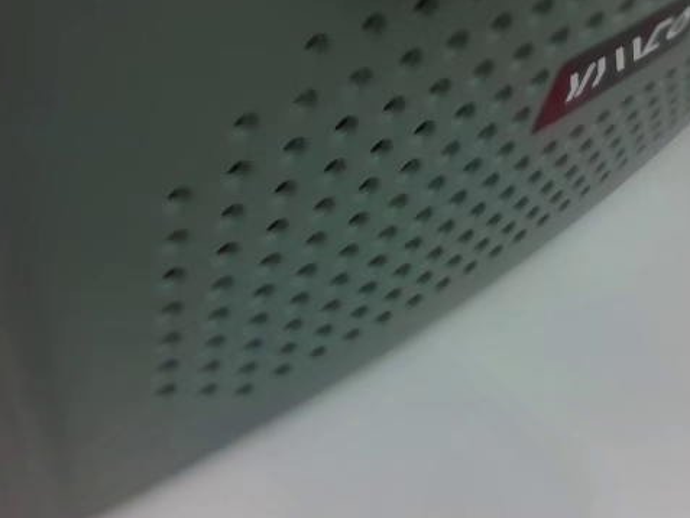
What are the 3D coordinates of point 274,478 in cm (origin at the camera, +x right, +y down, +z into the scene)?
(-1.9, 5.8, 23.4)

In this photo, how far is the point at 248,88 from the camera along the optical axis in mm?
119

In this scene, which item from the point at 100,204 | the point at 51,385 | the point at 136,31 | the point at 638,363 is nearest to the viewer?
the point at 136,31

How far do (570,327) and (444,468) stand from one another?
68 millimetres

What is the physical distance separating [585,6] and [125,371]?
10.7cm

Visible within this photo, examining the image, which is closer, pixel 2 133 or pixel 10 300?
pixel 2 133

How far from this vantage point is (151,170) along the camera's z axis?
0.119m

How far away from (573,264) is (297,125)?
0.616 ft

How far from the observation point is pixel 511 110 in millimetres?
178

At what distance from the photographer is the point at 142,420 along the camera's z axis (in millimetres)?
180

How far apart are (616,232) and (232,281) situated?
0.193 meters

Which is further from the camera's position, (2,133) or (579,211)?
(579,211)

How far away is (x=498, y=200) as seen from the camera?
0.698ft

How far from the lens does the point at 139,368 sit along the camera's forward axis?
16.1cm

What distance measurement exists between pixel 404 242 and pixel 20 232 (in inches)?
3.84

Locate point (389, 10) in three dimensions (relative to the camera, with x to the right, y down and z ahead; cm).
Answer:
(0.6, -3.5, 12.5)

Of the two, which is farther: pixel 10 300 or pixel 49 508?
pixel 49 508

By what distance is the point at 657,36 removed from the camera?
20.4 cm

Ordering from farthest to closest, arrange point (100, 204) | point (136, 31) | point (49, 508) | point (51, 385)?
point (49, 508), point (51, 385), point (100, 204), point (136, 31)

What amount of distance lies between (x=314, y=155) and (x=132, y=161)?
37 millimetres

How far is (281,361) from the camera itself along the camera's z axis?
0.660ft

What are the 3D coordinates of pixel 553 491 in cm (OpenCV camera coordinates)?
(5.8, 6.5, 24.8)

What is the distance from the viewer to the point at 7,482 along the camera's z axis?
0.176 m
